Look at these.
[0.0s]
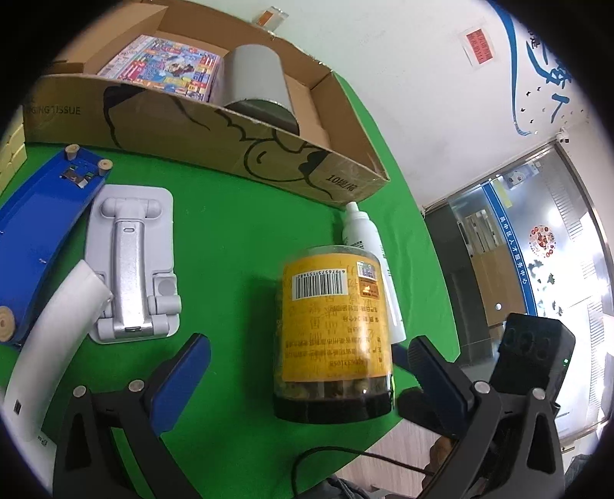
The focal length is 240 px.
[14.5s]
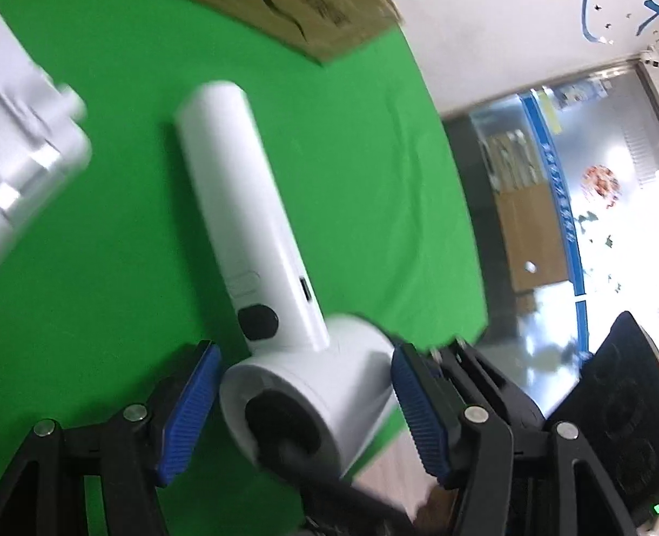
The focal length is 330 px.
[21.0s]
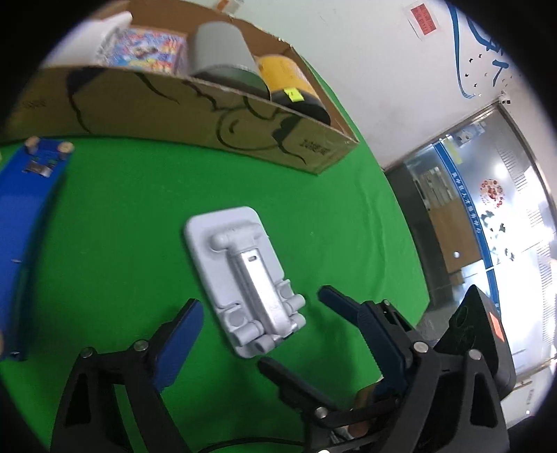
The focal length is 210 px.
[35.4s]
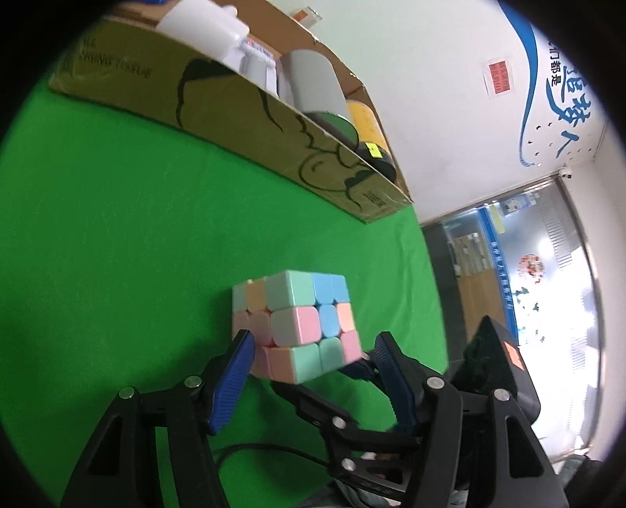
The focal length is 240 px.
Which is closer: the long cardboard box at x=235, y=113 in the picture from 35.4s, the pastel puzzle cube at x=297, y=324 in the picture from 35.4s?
the pastel puzzle cube
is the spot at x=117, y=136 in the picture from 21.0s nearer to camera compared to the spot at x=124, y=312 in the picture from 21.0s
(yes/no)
no
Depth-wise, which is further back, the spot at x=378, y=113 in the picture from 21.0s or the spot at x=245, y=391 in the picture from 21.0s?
the spot at x=378, y=113 in the picture from 21.0s
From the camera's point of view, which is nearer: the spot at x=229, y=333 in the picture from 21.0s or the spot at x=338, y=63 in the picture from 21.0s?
the spot at x=229, y=333 in the picture from 21.0s
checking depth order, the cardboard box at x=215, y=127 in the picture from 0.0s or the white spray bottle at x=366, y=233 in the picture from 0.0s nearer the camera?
the cardboard box
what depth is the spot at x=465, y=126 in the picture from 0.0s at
1.157 meters
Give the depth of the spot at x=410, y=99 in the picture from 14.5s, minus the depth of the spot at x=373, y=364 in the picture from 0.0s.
0.308 meters
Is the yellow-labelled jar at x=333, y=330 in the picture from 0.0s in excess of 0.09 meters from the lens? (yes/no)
yes
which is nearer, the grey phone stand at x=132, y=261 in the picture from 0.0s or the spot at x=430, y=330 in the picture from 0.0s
the grey phone stand at x=132, y=261 in the picture from 0.0s
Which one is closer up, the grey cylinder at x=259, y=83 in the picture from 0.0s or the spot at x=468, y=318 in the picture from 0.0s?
the grey cylinder at x=259, y=83 in the picture from 0.0s
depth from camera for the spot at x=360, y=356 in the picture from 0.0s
0.129 meters
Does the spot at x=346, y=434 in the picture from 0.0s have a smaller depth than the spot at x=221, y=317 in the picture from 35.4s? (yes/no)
no
